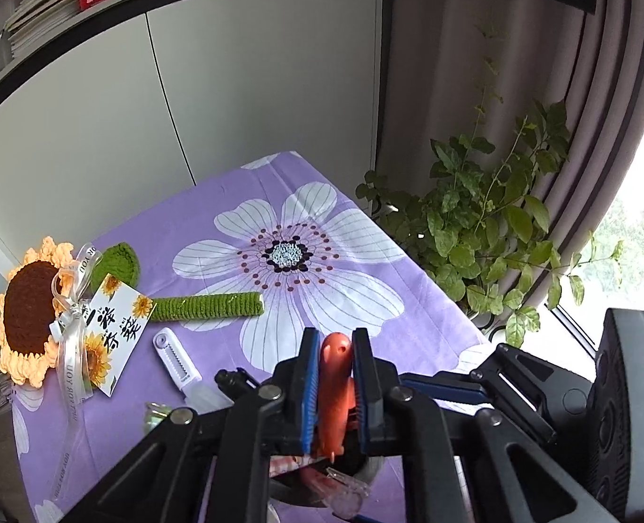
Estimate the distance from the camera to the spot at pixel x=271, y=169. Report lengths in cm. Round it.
43 centimetres
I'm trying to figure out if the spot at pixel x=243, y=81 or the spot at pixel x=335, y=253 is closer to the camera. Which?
the spot at pixel x=335, y=253
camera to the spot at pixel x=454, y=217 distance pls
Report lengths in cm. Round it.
49 centimetres
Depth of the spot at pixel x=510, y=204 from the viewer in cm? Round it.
48 centimetres
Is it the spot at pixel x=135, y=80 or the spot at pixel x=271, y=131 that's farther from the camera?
the spot at pixel x=271, y=131
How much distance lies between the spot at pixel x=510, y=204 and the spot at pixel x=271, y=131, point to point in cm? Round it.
56 centimetres
